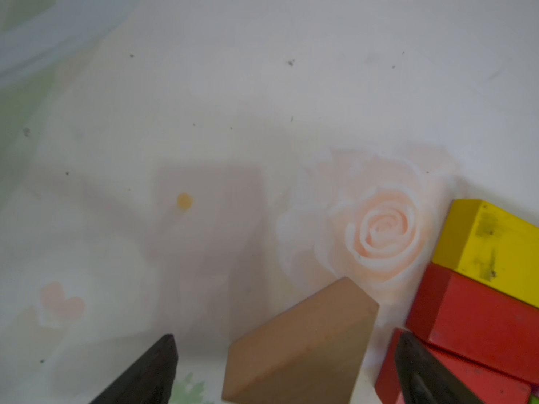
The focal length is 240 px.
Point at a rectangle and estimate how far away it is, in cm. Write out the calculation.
Position in the image: (491, 246)
Endpoints: (497, 289), (526, 222)
Apparent size = √((526 - 497)² + (289 - 222)²) = 73 px
Real size ≈ 3.0 cm
Depth = focal length · real size / apparent size = 240 · 3.0 / 73 = 9.9 cm
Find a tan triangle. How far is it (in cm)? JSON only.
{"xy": [293, 364], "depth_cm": 8.2}
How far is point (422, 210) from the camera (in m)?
0.115
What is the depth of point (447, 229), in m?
0.113
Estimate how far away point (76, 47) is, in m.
0.093
